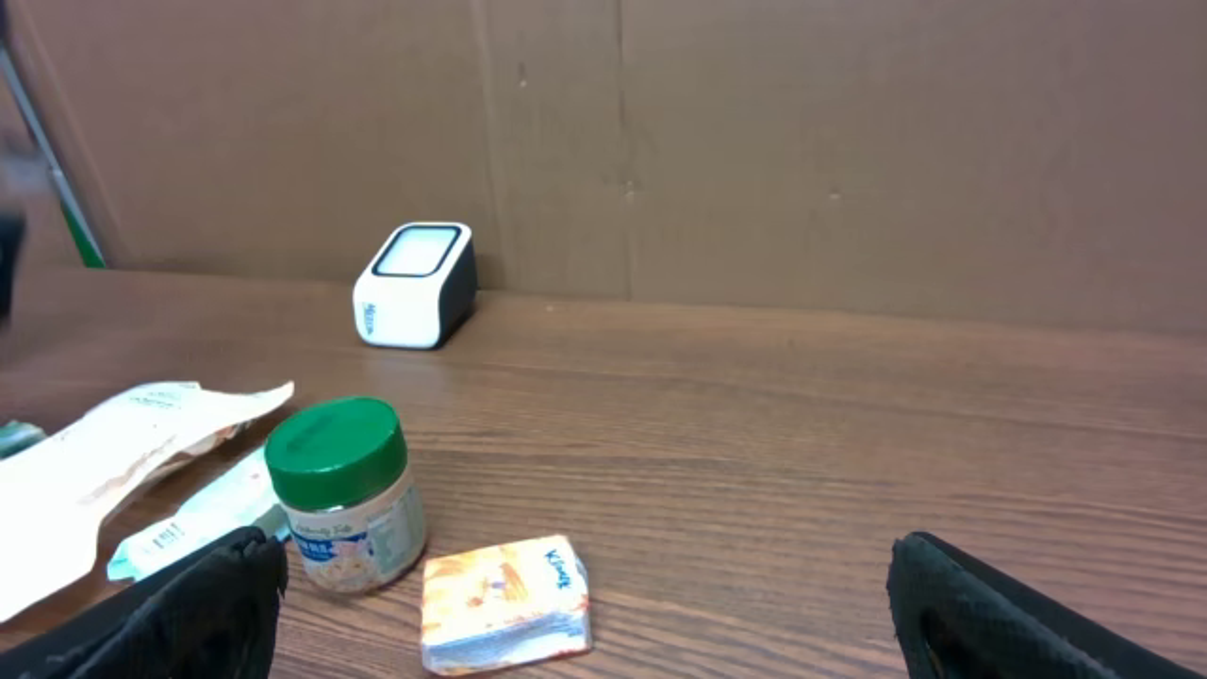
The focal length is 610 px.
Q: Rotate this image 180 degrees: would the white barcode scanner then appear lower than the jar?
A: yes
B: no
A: A
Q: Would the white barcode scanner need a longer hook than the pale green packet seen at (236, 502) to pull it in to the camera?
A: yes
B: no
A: A
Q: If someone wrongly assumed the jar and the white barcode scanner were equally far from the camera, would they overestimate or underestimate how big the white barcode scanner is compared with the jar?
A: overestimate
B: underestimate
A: B
